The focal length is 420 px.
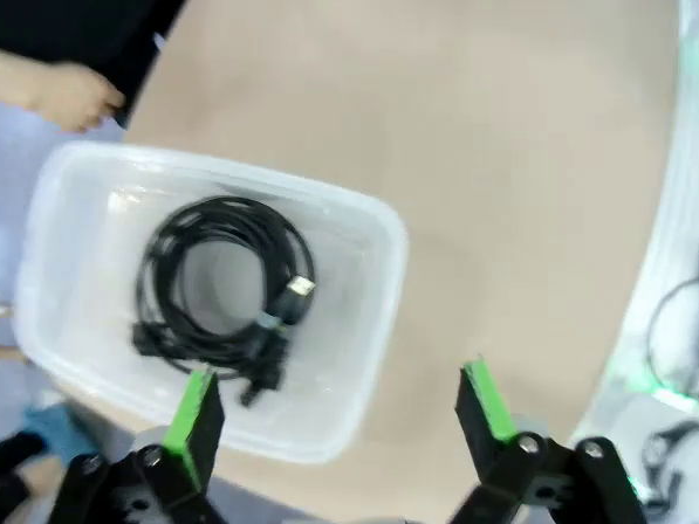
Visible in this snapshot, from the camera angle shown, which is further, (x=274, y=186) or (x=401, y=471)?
(x=401, y=471)

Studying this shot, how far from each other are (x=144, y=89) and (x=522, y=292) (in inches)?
18.43

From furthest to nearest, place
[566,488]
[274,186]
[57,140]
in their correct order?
[57,140]
[274,186]
[566,488]

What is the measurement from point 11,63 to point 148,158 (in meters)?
0.29

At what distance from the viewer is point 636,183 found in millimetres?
396

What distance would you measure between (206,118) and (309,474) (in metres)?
0.40

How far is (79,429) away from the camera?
130.5 centimetres

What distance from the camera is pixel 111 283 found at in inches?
16.15

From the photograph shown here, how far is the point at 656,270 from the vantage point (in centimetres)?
54.0

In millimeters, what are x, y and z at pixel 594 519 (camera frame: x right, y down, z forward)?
(57, 59, 74)

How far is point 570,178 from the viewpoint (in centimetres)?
40.1

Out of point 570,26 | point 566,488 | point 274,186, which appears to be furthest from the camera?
point 570,26

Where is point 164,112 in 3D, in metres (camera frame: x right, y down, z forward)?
(-0.203, -0.165, 0.420)

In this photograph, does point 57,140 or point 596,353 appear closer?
point 596,353

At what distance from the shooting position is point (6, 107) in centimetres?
137.2

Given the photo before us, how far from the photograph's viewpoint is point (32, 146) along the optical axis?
1366mm

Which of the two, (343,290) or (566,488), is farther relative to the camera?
(343,290)

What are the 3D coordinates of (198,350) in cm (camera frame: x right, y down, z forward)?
(-13.0, 7.6, 34.5)

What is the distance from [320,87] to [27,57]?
0.38m

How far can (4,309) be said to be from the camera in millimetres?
1120

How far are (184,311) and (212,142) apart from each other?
0.18 metres

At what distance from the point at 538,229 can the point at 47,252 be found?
1.582 feet

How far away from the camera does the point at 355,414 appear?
300 millimetres
